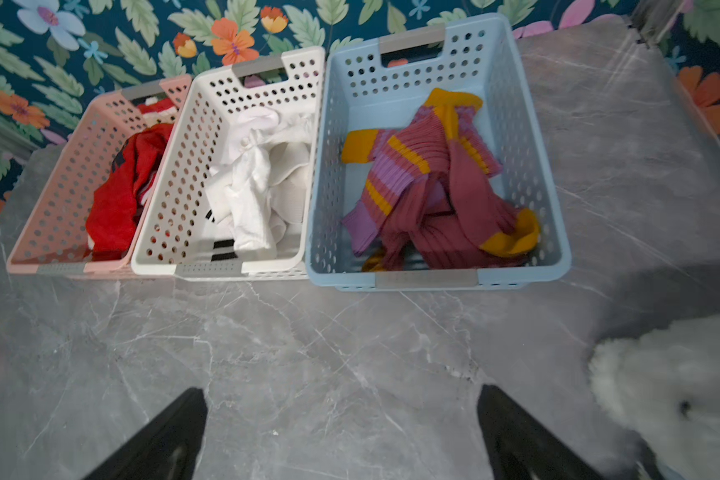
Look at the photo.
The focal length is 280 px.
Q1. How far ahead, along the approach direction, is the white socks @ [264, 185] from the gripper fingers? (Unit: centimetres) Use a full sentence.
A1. Counting only the direction the gripper points, the white socks @ [264, 185] is ahead of the jaw tips by 25.1 cm.

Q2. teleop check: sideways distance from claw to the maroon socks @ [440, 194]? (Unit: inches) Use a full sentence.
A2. Taken left-right from the claw, the maroon socks @ [440, 194] is located 4.7 in right.

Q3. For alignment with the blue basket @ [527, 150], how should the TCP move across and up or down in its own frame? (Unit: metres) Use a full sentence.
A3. Aligning the claw with the blue basket @ [527, 150] in the gripper's own frame takes 0.182 m right and 0.042 m up.

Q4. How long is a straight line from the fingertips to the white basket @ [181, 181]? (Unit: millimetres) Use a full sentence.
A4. The white basket @ [181, 181] is located 386 mm from the end effector's fingertips.

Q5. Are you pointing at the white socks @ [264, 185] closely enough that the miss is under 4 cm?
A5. No.

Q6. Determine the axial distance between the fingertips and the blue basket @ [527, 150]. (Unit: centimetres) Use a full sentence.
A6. The fingertips would draw level with the blue basket @ [527, 150] after a forward move of 21.4 cm.

